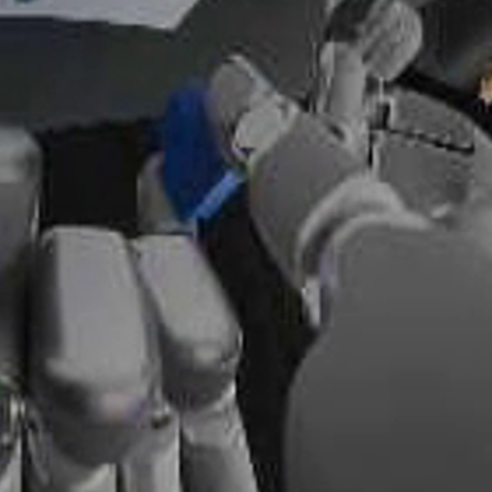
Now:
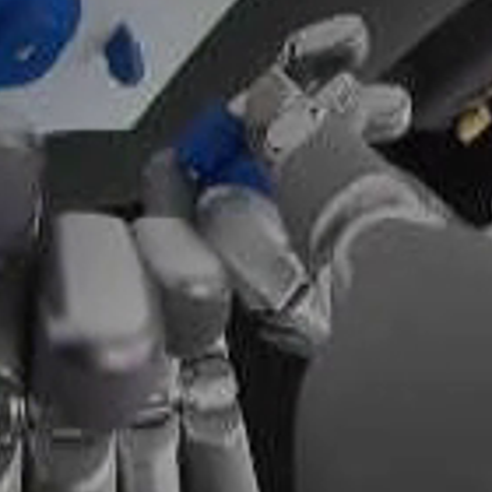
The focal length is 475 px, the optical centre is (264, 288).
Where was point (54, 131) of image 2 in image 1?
[100, 19]
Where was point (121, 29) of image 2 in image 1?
out of view
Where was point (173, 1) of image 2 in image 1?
out of view
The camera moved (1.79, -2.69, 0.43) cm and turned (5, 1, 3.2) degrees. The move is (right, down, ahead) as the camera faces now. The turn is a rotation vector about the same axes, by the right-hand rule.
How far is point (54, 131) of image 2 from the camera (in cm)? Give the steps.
Match in image 1: (100, 19)
Lens distortion: too large to triangulate
Estimated depth: about 28.3 cm
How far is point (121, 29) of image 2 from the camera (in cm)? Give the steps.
Match in image 1: out of view, so can't triangulate
Estimated depth: about 23.7 cm
